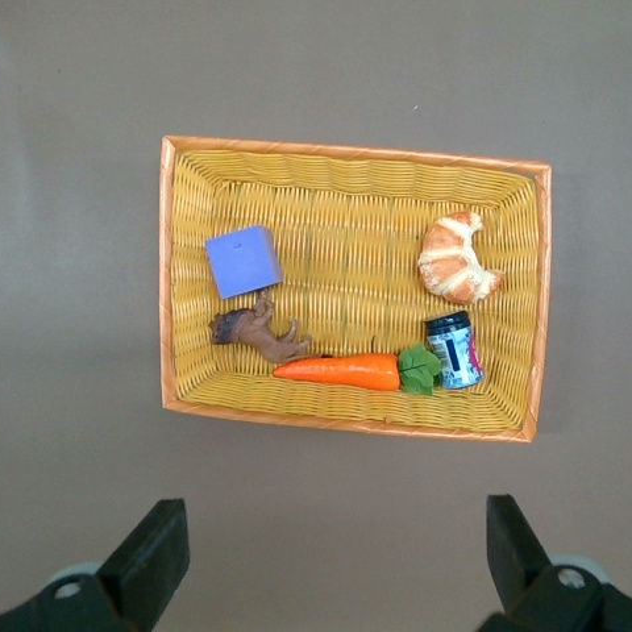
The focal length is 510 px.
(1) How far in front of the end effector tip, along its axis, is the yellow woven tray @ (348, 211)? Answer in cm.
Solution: 42.3 cm
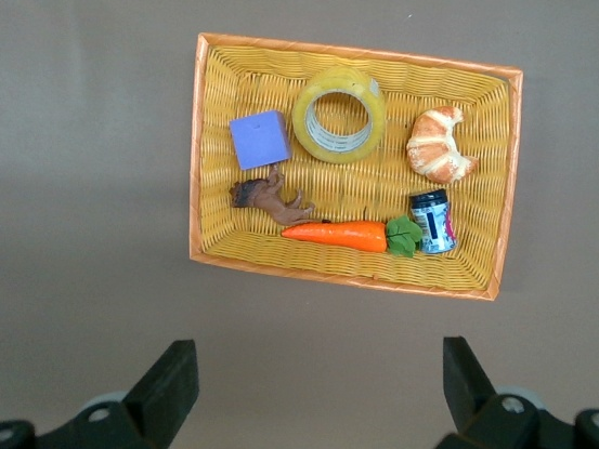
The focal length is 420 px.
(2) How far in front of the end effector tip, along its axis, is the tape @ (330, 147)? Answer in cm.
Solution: 37.2 cm
